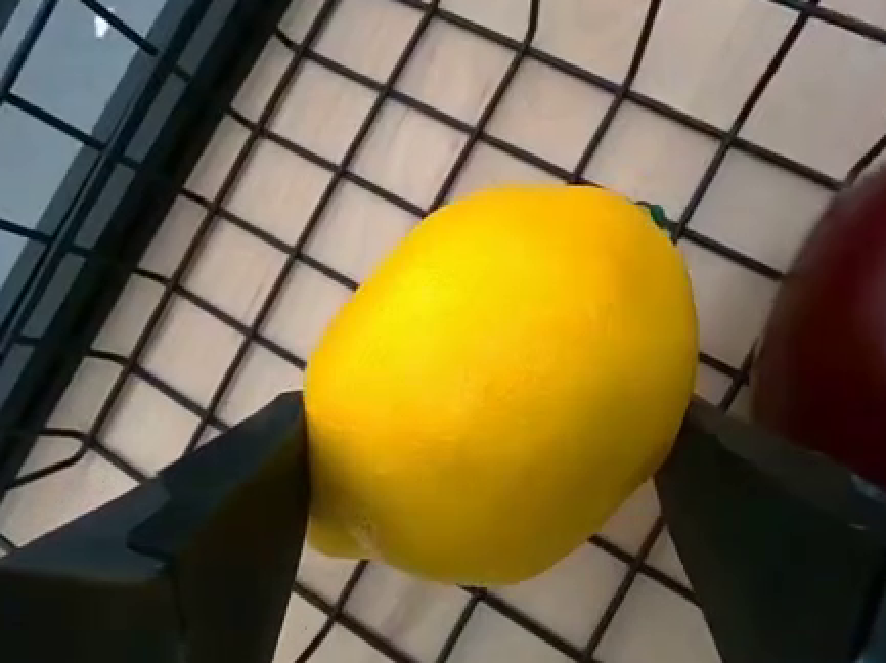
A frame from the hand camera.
(1) If I'm looking through this camera, how far away is the lemon?
Solution: about 7.8 cm
(2) Looking through the wrist camera, do I go up or down to face the lemon head-on?
Solution: up
